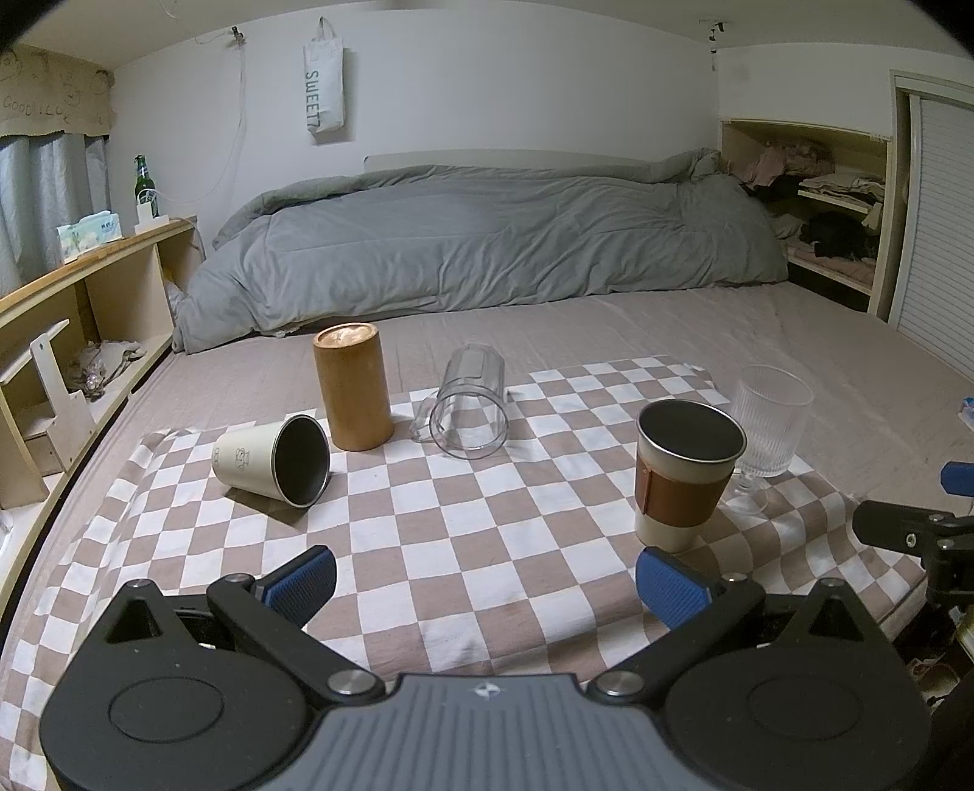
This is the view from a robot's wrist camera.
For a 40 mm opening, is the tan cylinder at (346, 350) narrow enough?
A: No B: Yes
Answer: A
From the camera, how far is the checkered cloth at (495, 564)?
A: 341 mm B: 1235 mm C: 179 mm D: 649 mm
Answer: A
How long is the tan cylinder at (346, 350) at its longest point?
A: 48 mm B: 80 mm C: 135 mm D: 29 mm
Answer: C
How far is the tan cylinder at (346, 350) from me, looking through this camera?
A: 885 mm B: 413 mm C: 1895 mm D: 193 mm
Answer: B
